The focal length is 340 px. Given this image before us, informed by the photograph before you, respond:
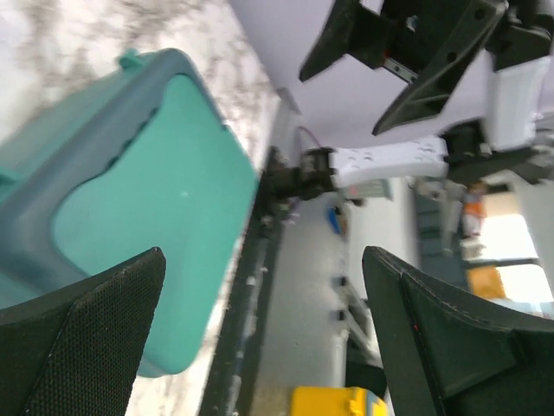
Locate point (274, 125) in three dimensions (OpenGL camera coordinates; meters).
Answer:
(-0.013, 0.206, -0.801)

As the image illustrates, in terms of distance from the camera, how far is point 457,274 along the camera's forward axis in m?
2.51

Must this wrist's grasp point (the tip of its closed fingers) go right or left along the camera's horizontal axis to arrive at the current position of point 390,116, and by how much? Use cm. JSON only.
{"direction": "right", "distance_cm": 10.3}

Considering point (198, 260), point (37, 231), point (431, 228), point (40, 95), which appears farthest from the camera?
point (431, 228)

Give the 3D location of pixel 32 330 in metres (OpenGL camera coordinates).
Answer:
(-0.051, -0.024, -0.068)

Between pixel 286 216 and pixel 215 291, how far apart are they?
1.681ft

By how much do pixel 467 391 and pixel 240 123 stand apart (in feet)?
2.07

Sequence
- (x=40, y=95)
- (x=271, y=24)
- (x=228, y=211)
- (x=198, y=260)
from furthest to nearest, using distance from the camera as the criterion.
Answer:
(x=271, y=24) → (x=40, y=95) → (x=228, y=211) → (x=198, y=260)

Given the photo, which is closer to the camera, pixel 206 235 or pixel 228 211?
pixel 206 235

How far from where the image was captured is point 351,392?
24.47 inches

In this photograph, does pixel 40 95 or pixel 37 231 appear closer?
pixel 37 231

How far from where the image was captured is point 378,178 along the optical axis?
62.4cm

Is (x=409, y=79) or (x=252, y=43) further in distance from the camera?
(x=252, y=43)

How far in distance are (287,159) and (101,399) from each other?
2.479ft

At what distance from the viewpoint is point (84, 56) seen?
1.205ft

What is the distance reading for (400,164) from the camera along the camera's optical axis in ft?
1.95

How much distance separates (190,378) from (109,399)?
373mm

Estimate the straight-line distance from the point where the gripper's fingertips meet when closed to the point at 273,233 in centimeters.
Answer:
55.3

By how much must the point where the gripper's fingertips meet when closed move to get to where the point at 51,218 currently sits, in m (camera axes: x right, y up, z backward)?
(-0.100, 0.016, -0.009)

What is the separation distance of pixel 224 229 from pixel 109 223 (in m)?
0.11

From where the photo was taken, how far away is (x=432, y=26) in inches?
11.63

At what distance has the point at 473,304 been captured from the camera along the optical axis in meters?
0.08

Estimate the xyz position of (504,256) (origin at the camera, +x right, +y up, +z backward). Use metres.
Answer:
(1.782, -0.353, -2.672)

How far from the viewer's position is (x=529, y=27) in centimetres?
33.8

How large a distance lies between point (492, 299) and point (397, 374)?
291.7cm

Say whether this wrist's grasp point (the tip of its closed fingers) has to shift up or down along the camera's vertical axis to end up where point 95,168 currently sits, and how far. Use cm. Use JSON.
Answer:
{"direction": "up", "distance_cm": 4.2}

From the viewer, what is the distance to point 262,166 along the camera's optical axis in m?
0.71
